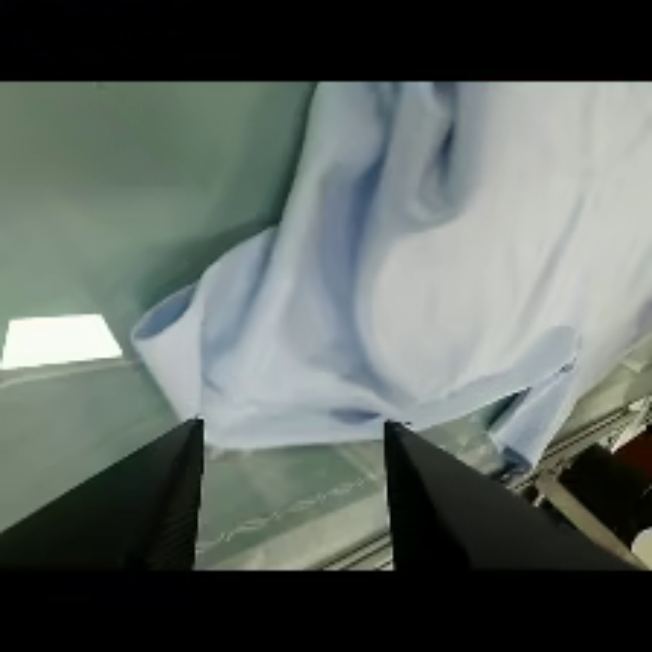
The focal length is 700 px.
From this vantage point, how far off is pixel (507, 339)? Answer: Around 0.442 metres.
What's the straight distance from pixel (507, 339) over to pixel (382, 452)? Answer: Around 0.110 metres.
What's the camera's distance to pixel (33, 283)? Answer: Around 0.192 metres.
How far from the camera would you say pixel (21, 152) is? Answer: Around 0.172 metres.
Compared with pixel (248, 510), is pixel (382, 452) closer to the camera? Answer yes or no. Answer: No.
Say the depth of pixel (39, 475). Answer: Around 0.230 metres.
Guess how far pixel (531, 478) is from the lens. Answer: Around 0.659 metres.
